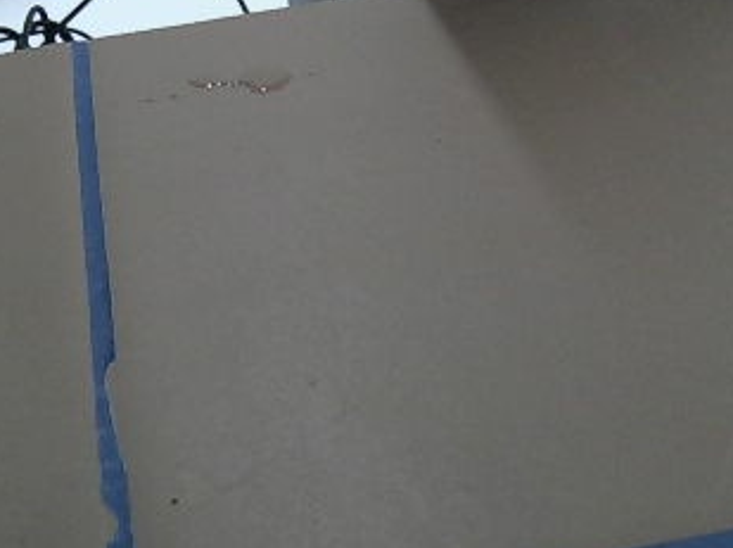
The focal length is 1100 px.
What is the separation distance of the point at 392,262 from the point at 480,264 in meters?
0.037

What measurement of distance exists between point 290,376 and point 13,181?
0.196 meters

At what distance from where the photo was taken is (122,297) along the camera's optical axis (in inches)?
18.45

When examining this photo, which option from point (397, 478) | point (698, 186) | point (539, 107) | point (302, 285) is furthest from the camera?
point (539, 107)

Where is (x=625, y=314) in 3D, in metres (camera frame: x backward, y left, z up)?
(-0.460, -0.102, -0.016)

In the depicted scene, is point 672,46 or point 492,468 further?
point 672,46

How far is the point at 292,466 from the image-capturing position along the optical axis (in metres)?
0.403

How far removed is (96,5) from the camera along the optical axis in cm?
87.4

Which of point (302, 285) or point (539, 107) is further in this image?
point (539, 107)

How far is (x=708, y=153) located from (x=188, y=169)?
0.247 metres

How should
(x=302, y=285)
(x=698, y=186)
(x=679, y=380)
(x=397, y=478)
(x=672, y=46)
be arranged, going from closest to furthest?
(x=397, y=478) < (x=679, y=380) < (x=302, y=285) < (x=698, y=186) < (x=672, y=46)

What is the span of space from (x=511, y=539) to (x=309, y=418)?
86mm

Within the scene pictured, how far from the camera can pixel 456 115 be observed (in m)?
0.567

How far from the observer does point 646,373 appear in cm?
43.7

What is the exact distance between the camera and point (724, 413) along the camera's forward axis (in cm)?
42.2

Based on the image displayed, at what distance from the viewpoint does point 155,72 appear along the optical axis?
604 mm

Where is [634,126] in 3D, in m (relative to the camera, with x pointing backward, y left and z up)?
(-0.557, -0.130, 0.072)

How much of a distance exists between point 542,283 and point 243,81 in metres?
0.215

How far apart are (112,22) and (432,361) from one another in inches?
20.65

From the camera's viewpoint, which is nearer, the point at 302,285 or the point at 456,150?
the point at 302,285

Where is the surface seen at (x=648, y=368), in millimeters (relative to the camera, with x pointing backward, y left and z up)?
(-438, -106, -36)

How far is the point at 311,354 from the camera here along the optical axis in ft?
1.454

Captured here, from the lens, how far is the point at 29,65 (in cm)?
61.4
